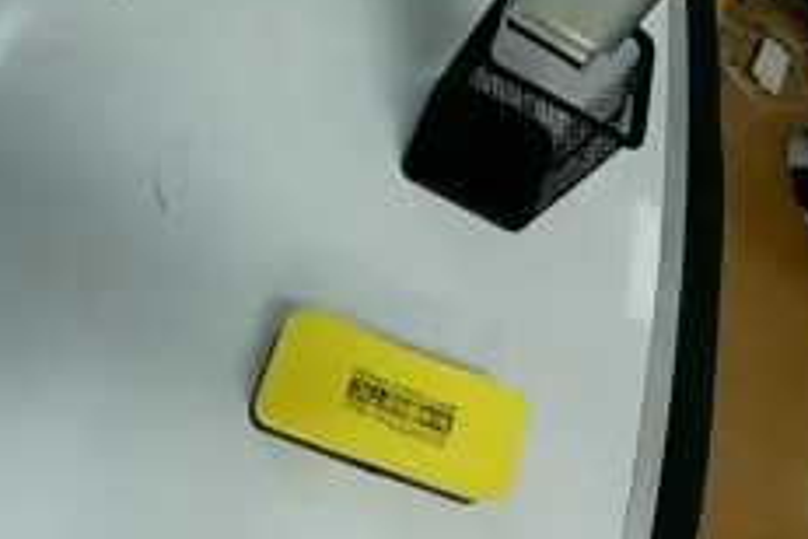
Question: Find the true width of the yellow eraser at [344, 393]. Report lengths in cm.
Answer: Approx. 5.2 cm.

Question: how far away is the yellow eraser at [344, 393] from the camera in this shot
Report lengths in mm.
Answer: Approx. 293 mm.

